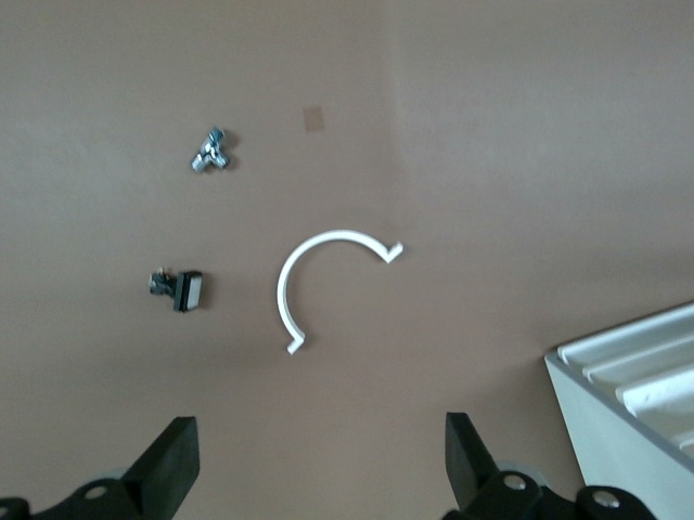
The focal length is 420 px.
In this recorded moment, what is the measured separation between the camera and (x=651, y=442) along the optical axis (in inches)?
13.78

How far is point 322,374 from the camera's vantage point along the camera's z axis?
1.846 ft

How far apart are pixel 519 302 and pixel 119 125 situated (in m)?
0.557

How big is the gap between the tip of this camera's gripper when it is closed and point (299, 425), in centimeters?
44.2

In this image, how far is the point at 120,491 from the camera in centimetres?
10.5

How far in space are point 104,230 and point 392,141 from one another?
1.263ft

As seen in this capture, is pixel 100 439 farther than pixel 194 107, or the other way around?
pixel 100 439

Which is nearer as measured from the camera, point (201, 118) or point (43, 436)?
point (201, 118)

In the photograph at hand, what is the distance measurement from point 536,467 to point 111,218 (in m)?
0.662

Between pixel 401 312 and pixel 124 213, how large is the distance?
38.0cm

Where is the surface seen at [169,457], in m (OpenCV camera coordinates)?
(-0.055, 0.058, 0.126)

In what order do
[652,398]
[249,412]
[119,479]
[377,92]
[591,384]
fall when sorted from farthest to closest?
[249,412] > [377,92] > [591,384] > [652,398] > [119,479]

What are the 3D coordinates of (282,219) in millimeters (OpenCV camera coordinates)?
(-86, -58, 535)

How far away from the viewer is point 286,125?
519mm

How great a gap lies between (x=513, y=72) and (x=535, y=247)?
0.717 ft

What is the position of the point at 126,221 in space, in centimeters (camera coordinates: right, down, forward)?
(-28.8, -5.6, 53.7)

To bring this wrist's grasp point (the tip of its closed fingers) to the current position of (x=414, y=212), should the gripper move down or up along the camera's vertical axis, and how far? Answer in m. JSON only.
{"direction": "up", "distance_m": 0.128}

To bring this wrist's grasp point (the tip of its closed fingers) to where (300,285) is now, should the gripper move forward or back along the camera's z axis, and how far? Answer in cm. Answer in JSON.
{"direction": "forward", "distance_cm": 38.2}

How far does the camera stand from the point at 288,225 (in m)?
0.536

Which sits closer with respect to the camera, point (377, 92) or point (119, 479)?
point (119, 479)

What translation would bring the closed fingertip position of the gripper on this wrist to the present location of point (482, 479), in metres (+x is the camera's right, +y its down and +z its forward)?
(0.046, -0.004, -0.052)

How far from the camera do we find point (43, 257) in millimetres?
544

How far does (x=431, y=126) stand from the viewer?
0.518 meters

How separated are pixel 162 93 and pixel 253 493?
21.53 inches

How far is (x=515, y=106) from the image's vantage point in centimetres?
51.4

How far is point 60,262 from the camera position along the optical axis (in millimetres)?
545

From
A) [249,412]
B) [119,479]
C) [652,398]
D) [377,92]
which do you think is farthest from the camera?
[249,412]
